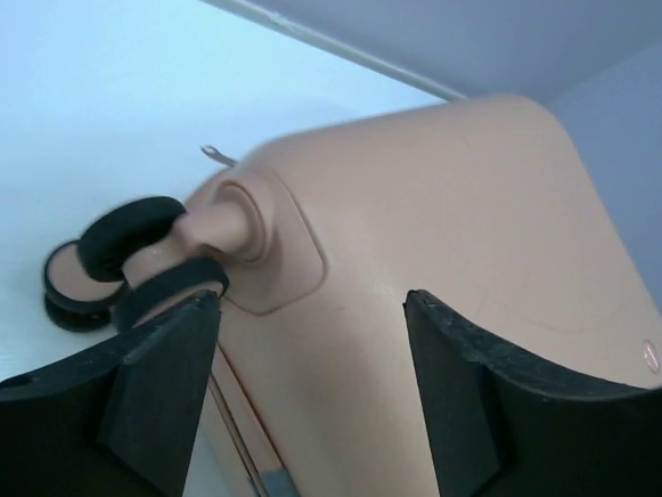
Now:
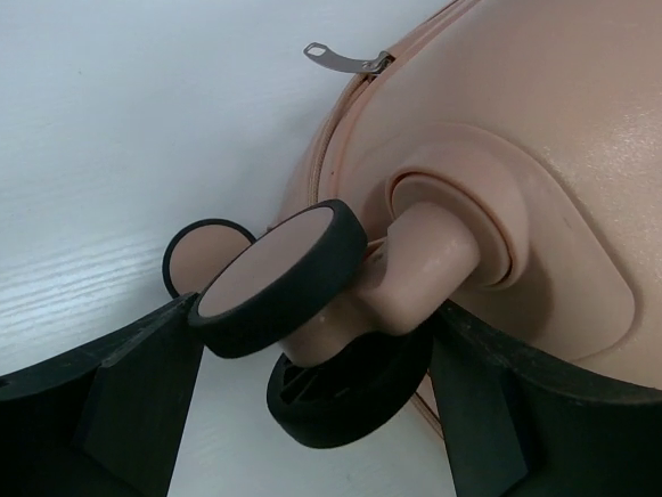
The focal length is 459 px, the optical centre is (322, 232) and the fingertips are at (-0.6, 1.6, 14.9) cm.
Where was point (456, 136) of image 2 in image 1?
[251, 173]
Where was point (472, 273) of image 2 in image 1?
[243, 246]
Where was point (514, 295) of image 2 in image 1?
[265, 266]
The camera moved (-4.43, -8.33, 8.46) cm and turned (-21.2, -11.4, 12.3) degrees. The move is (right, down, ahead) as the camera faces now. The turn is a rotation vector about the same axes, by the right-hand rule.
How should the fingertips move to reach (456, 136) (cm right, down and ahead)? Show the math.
Match in image 1: (251, 173)
Lens distortion: small
Without the rotation = (251, 173) rotated by (21.2, 11.4, -12.3) degrees = (308, -5)
Disparity in x = 308 - 456 = -148 px
Pixels from centre = 308 - 322 = -14 px
Depth = (focal length * move right - pixels from centre * move ahead) / disparity = (459 * (-4.43) - (-14) * 8.46) / (-148) = (-2033.37 - (-118.44)) / (-148) = -1914.93 / (-148) = 12.9 cm
Right of the camera = (x - centre x) * depth / focal length = (456 - 322) * 12.9 / 459 = 3.8 cm
Down from the camera = (y - centre y) * depth / focal length = (136 - 232) * 12.9 / 459 = -2.7 cm
From the fingertips = (right, down, depth) - fingertips = (3.8, -2.7, 12.9) - (-0.6, 1.6, 14.9) = (4.4, -4.3, -2.0) cm
If I closed now, would that point be between the fingertips? no
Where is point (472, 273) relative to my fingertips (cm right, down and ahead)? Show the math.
Match in image 1: (243, 246)
Lens distortion: small
Without the rotation = (243, 246) rotated by (21.2, 11.4, -12.3) degrees = (320, 79)
Disparity in y = 79 - 273 = -194 px
Pixels from centre = 79 - 232 = -153 px
Depth = (focal length * move down - pixels from centre * move ahead) / disparity = (459 * (-8.33) - (-153) * 8.46) / (-194) = (-3823.47 - (-1294.38)) / (-194) = -2529.09 / (-194) = 13.0 cm
Right of the camera = (x - centre x) * depth / focal length = (472 - 322) * 13.0 / 459 = 4.2 cm
Down from the camera = (y - centre y) * depth / focal length = (273 - 232) * 13.0 / 459 = 1.2 cm
From the fingertips = (right, down, depth) - fingertips = (4.2, 1.2, 13.0) - (-0.6, 1.6, 14.9) = (4.8, -0.4, -1.9) cm
If I closed now, would that point be between the fingertips? maybe
